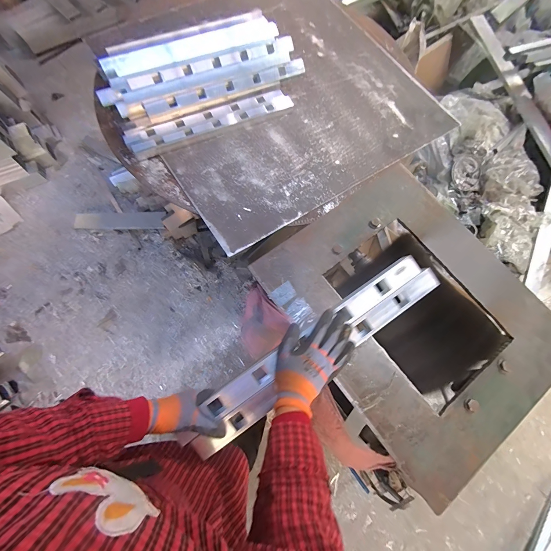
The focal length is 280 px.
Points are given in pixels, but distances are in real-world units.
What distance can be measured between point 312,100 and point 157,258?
968 millimetres

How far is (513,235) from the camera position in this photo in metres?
1.190

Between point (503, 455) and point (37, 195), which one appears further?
point (37, 195)

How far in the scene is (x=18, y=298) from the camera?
4.231 feet

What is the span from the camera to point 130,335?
128.8 centimetres

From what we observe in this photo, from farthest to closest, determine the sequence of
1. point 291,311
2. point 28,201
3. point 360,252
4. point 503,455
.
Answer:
point 28,201
point 503,455
point 360,252
point 291,311

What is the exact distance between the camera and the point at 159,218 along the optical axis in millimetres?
1381

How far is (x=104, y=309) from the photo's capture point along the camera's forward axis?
1.292 meters

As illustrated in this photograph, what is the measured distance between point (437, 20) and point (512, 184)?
3.132 ft

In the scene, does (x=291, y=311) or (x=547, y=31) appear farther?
(x=547, y=31)

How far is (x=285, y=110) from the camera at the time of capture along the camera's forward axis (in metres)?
0.948

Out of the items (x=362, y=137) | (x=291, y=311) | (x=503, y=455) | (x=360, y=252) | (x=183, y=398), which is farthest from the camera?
(x=503, y=455)

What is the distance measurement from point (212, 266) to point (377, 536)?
4.279 ft

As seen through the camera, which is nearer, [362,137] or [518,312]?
[518,312]

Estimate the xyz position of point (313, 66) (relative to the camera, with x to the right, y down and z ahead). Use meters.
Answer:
(0.140, -0.763, 1.020)

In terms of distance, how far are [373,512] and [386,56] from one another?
70.48 inches

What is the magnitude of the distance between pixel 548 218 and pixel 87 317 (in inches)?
83.92

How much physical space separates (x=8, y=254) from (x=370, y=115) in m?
1.741

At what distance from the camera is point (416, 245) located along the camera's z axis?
626 millimetres

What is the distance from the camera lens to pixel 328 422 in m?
0.591

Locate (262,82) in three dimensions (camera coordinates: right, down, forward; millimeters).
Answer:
(-43, -631, 914)

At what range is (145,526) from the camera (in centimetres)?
22.4

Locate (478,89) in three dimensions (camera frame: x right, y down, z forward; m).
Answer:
(1.094, -1.007, 1.510)
